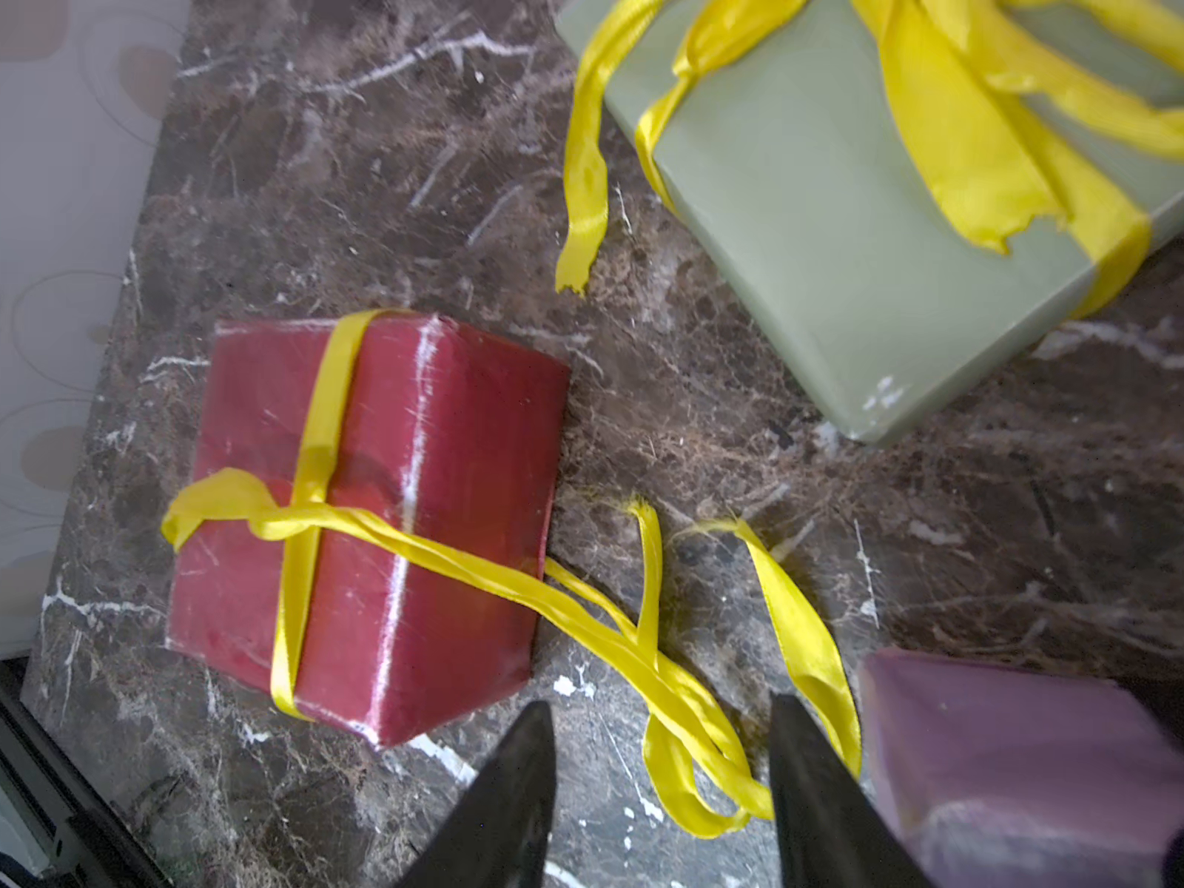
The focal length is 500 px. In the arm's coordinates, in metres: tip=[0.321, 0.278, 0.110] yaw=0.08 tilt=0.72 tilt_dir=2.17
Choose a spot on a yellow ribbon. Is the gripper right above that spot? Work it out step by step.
Yellow ribbon: pixel (690, 735)
Where the gripper would land: (769, 626)
Offset right in the image ~ -0.022 m
Offset up in the image ~ -0.030 m
Image right, in the arm's axes = (cos(yaw), sin(yaw)) = (cos(0.08), sin(0.08)) = (0.997, 0.080)
Image up, in the arm's axes = (-sin(yaw), cos(yaw)) = (-0.080, 0.997)
Move = offset right * image right + offset up * image up = -0.022 * (0.997, 0.080) + (-0.030) * (-0.080, 0.997) = (-0.020, -0.032) m
Goal = tip + move = (0.321, 0.278) + (-0.020, -0.032) = (0.301, 0.246) m
Distance to move = sqrt((-0.020)**2 + (-0.032)**2) = 0.038 m
Lined up (within 0.02 m)? 0.038 >= 0.02, so no
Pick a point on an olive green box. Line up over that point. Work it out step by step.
Olive green box: pixel (893, 312)
Where the gripper would land: (769, 626)
Offset right in the image ~ 0.046 m
Offset up in the image ~ 0.083 m
Image right, in the arm's axes = (cos(yaw), sin(yaw)) = (cos(0.08), sin(0.08)) = (0.997, 0.080)
Image up, in the arm's axes = (-sin(yaw), cos(yaw)) = (-0.080, 0.997)
Move = offset right * image right + offset up * image up = 0.046 * (0.997, 0.080) + 0.083 * (-0.080, 0.997) = (0.039, 0.086) m
Goal = tip + move = (0.321, 0.278) + (0.039, 0.086) = (0.360, 0.364) m
Distance to move = sqrt(0.039**2 + 0.086**2) = 0.094 m
Already lined up (within 0.02 m)? 0.094 >= 0.02, so no
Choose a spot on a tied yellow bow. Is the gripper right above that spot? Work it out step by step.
Tied yellow bow: pixel (1001, 174)
Where the gripper would land: (769, 626)
Offset right in the image ~ 0.068 m
Offset up in the image ~ 0.105 m
Image right, in the arm's axes = (cos(yaw), sin(yaw)) = (cos(0.08), sin(0.08)) = (0.997, 0.080)
Image up, in the arm's axes = (-sin(yaw), cos(yaw)) = (-0.080, 0.997)
Move = offset right * image right + offset up * image up = 0.068 * (0.997, 0.080) + 0.105 * (-0.080, 0.997) = (0.059, 0.110) m
Goal = tip + move = (0.321, 0.278) + (0.059, 0.110) = (0.380, 0.388) m
Distance to move = sqrt(0.059**2 + 0.110**2) = 0.125 m
Lined up (within 0.02 m)? 0.125 >= 0.02, so no
